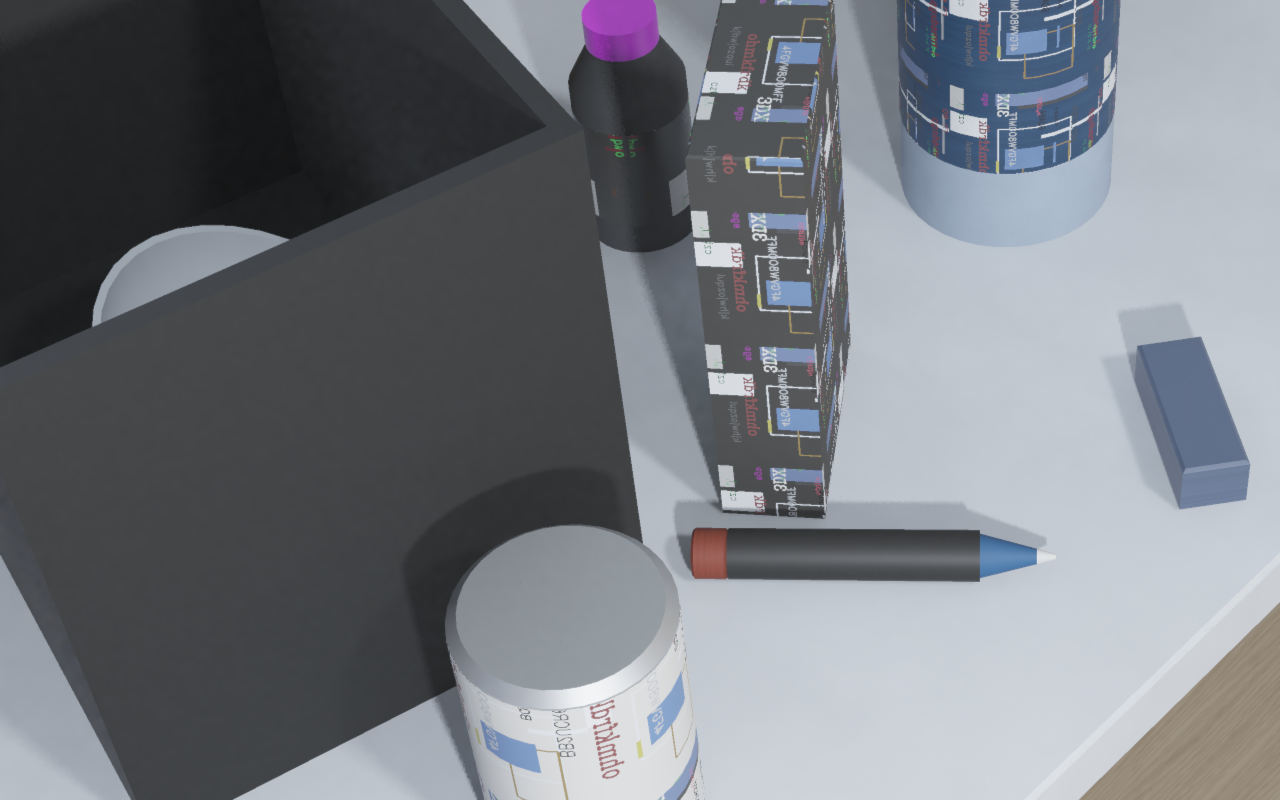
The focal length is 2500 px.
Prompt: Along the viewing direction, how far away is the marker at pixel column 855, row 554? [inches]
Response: ~35.6 in

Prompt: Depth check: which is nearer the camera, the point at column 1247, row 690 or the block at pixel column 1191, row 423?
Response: The block at pixel column 1191, row 423

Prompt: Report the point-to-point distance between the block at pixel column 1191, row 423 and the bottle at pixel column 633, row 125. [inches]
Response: ~9.9 in

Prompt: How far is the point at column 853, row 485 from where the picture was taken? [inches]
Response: ~37.4 in

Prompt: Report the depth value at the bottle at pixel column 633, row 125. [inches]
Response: ~39.5 in

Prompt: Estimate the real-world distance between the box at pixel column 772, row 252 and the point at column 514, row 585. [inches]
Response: ~5.8 in

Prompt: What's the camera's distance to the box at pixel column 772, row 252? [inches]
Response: ~33.2 in

